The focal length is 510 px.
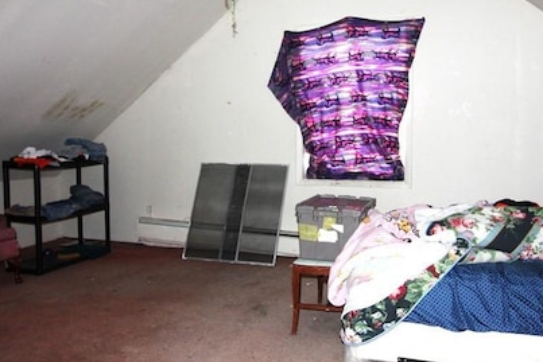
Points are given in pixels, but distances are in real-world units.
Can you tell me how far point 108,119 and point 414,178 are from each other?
3110mm

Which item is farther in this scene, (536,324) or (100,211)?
(100,211)

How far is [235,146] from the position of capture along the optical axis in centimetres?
494

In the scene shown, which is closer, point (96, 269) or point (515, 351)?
point (515, 351)

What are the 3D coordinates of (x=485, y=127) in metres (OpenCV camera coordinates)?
(1.77, -0.45, 4.08)

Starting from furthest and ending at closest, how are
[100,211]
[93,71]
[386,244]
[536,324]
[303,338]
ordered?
[100,211]
[93,71]
[303,338]
[386,244]
[536,324]

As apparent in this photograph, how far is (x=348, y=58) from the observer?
4385mm

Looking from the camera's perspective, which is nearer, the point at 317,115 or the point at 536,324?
the point at 536,324

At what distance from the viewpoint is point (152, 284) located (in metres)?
4.05

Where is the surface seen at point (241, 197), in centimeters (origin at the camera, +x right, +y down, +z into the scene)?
(-27, 15, 479)

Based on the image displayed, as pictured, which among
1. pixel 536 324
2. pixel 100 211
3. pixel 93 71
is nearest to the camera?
pixel 536 324

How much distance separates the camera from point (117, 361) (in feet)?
9.00

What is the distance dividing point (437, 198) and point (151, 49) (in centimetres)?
283

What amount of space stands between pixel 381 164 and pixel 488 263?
80.7 inches

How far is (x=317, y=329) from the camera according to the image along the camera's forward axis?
308 cm

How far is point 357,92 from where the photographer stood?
438 centimetres

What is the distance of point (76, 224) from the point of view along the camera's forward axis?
573 cm

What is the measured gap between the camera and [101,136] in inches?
217

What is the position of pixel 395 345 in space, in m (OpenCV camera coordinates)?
(0.57, 0.75, 2.28)

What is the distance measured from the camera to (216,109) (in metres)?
4.98

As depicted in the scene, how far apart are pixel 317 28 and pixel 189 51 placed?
1317mm

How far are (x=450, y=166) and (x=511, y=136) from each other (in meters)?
0.54

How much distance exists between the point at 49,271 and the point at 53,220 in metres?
0.43
